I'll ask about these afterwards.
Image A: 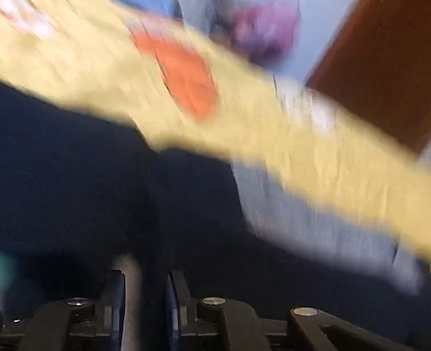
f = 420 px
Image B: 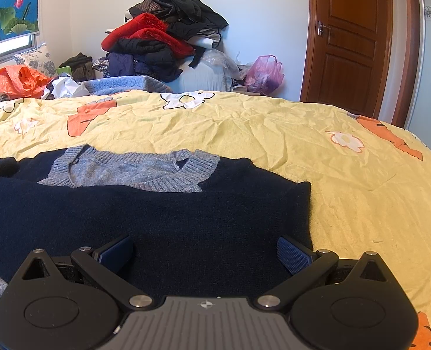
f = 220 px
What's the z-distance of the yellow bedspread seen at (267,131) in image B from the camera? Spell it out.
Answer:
one foot
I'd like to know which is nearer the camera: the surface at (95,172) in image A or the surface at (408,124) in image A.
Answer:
the surface at (95,172) in image A
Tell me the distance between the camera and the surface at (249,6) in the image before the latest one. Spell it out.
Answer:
six feet
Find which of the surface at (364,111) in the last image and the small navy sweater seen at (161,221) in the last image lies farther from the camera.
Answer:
the surface at (364,111) in the last image
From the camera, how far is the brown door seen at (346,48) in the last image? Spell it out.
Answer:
five feet
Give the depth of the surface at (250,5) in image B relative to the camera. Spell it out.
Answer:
five feet
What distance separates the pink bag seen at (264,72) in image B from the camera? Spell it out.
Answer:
five feet
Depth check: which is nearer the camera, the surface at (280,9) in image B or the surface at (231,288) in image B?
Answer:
the surface at (231,288) in image B
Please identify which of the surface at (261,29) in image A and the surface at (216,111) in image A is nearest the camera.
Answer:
the surface at (216,111) in image A
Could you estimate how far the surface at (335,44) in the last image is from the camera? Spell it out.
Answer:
five feet
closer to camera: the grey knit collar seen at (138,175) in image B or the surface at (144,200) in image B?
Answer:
the surface at (144,200) in image B
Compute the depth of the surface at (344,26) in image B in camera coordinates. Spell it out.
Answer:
four feet
